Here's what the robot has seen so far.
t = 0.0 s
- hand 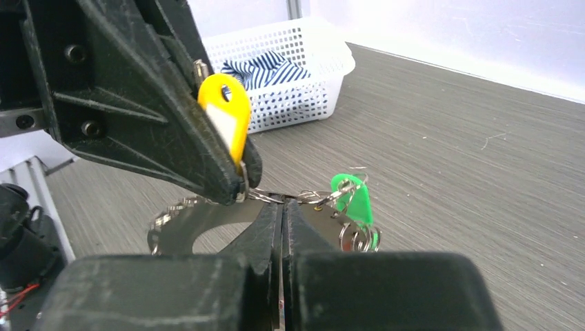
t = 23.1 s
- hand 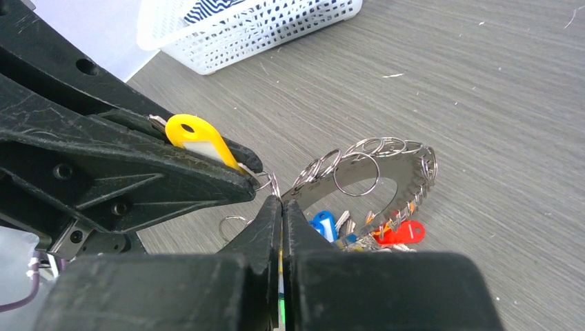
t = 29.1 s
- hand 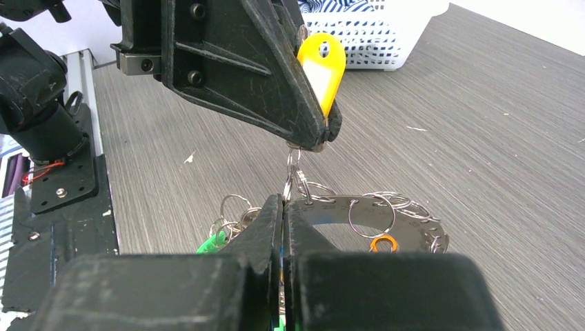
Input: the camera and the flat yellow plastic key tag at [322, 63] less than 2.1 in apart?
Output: No
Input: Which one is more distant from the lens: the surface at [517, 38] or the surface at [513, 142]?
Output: The surface at [517, 38]
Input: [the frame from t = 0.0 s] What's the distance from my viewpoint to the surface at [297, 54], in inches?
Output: 25.7 in
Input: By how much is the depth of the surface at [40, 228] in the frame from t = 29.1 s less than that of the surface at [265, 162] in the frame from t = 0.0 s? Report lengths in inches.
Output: 6.5 in
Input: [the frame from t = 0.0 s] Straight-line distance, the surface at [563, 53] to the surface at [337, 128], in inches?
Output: 14.9 in
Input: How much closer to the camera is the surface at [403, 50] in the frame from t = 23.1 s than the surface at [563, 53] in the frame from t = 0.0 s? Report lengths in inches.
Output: 3.7 in
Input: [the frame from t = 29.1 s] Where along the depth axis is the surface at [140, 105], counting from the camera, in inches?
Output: 18.1 in
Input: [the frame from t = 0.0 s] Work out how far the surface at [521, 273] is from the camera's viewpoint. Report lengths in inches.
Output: 12.0 in
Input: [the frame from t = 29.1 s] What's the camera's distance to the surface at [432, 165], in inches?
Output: 13.5 in
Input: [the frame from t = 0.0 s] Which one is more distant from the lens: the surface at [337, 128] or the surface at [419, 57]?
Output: The surface at [419, 57]
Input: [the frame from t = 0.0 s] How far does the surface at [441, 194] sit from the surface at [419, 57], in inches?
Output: 15.1 in
